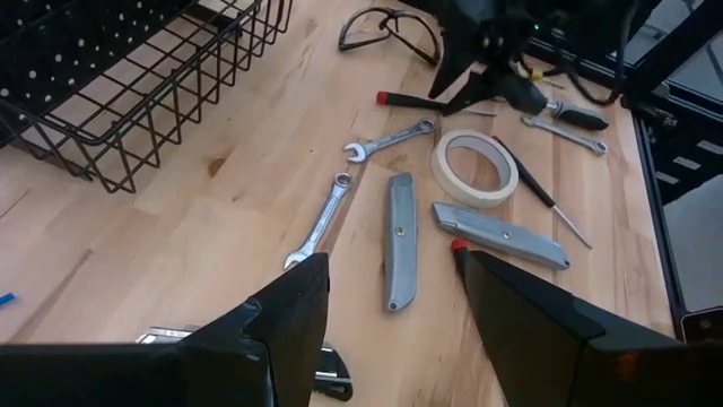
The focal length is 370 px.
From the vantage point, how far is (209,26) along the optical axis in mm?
450

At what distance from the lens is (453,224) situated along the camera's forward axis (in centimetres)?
36.7

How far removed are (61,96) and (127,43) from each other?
9.1 centimetres

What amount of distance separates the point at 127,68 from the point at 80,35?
5.7 cm

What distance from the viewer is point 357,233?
0.350 meters

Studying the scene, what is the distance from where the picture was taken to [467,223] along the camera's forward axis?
369 millimetres

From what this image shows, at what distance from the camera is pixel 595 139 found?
1.707ft

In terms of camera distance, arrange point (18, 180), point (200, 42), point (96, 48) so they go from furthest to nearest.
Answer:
point (200, 42) → point (96, 48) → point (18, 180)

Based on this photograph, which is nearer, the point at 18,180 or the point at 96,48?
the point at 18,180

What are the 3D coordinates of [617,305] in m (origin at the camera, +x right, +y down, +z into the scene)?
(0.263, 0.102, 0.377)

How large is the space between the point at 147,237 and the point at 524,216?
37.7 centimetres

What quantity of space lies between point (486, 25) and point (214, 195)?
29.9cm

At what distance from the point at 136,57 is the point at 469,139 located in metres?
0.386

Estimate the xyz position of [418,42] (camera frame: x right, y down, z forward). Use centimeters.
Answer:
(8.0, -24.4, 54.0)

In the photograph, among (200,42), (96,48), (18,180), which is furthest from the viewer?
(200,42)

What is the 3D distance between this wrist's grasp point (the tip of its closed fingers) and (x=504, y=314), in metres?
0.035

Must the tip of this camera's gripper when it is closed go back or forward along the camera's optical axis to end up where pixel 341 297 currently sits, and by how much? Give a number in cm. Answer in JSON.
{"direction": "forward", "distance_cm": 20.4}

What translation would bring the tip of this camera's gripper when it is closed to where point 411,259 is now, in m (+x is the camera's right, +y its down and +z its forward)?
(0.032, 0.028, 0.220)

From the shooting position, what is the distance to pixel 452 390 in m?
0.293

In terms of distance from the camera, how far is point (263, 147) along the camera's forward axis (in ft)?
1.236

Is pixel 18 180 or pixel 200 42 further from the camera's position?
pixel 200 42

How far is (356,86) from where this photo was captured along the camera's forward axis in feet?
1.508

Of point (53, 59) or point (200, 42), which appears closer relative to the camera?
point (53, 59)

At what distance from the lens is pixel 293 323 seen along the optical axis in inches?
2.85

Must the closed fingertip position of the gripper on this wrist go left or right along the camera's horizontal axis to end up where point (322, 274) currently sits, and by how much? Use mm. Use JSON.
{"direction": "left", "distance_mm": 21}

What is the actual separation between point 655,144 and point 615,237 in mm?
356

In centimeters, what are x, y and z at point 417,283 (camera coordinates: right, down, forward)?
(4.9, 7.0, 33.7)
